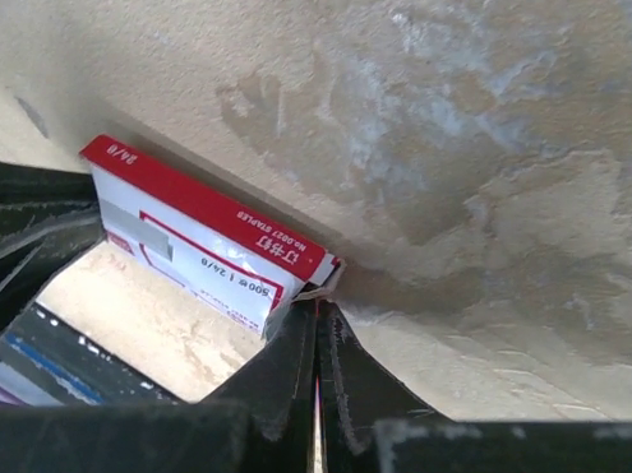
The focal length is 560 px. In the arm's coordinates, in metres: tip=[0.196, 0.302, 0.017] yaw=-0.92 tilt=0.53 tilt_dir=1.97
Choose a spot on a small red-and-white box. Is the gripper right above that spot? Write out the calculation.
Small red-and-white box: pixel (245, 263)
Going straight down, the gripper lands at: (337, 312)
Gap right in the image ≈ -0.017 m
Gap up in the image ≈ 0.024 m
Image right, in the arm's axes = (cos(yaw), sin(yaw)) = (cos(-0.92), sin(-0.92)) = (0.606, -0.796)
Image up, in the arm's axes = (-sin(yaw), cos(yaw)) = (0.796, 0.606)
Move = gap right * image right + gap up * image up = -0.017 * (0.606, -0.796) + 0.024 * (0.796, 0.606) = (0.009, 0.028) m
New position = tip + move = (0.196, 0.302) + (0.009, 0.028) = (0.205, 0.330) m
Length of the move = sqrt(0.009^2 + 0.028^2) = 0.029 m
Lined up (within 0.02 m)? 0.029 >= 0.02, so no
